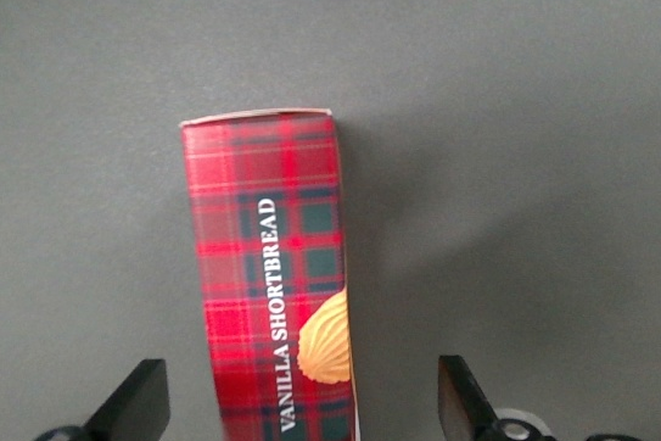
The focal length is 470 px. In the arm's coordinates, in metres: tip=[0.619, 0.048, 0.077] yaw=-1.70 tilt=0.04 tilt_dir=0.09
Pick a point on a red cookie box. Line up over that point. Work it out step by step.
Red cookie box: at (276, 300)
Spot straight below the gripper: (299, 361)
Error right in the picture ≈ -0.003 m
Error up in the picture ≈ 0.032 m
Picture right, in the arm's axes = (cos(yaw), sin(yaw)) = (cos(-1.70), sin(-1.70)) = (-0.129, -0.992)
Picture up, in the arm's axes = (-sin(yaw), cos(yaw)) = (0.992, -0.129)
Move = error right × picture right + error up × picture up = -0.003 × (-0.129, -0.992) + 0.032 × (0.992, -0.129) = (0.032, -0.001) m
Target = tip + move = (0.619, 0.048) + (0.032, -0.001) = (0.651, 0.047) m
Length of the move = √(0.032² + (-0.001)²) = 0.032 m
Lined up already (within 0.02 m)? 0.032 ≥ 0.02, so no
